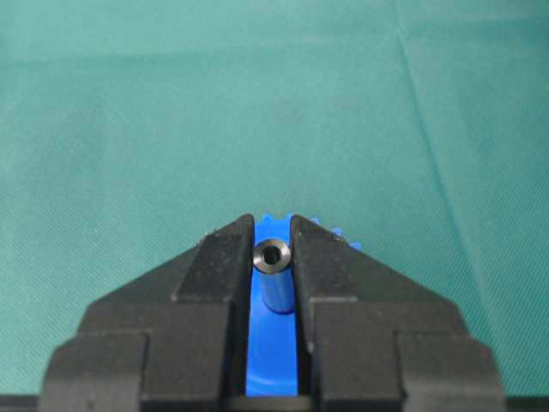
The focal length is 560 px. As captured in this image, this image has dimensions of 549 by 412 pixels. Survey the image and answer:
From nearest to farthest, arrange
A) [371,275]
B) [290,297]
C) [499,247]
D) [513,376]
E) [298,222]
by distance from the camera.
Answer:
1. [371,275]
2. [298,222]
3. [290,297]
4. [513,376]
5. [499,247]

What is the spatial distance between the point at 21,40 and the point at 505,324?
284 millimetres

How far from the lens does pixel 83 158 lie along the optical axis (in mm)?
268

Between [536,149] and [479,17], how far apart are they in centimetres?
9.3

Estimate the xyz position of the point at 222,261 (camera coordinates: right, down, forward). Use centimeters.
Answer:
(-1.0, 1.0, 11.5)

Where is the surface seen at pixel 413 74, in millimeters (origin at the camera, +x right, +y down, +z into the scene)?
(75, -74, 296)

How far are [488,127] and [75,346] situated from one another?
0.818ft

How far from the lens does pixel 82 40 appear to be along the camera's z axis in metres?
0.307

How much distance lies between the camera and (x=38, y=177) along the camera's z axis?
26.3 centimetres

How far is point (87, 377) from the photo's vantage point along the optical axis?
78 millimetres

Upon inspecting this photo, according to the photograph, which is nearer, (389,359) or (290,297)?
(389,359)

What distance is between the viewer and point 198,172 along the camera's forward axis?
0.265 m

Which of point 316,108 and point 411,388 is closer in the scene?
point 411,388

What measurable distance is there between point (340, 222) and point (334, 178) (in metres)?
0.024

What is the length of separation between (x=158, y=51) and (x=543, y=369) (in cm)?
24.1

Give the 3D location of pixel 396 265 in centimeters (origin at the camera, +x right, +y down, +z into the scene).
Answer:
(5.4, 2.2, 24.2)

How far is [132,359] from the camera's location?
7.9 cm

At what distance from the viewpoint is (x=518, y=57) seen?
0.303 meters

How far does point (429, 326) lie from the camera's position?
3.42 inches

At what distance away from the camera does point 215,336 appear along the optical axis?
0.086 m

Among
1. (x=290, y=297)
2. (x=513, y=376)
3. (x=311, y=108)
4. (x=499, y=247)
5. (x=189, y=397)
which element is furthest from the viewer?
(x=311, y=108)

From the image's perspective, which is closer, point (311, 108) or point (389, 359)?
point (389, 359)

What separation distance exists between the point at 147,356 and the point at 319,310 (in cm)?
3.1
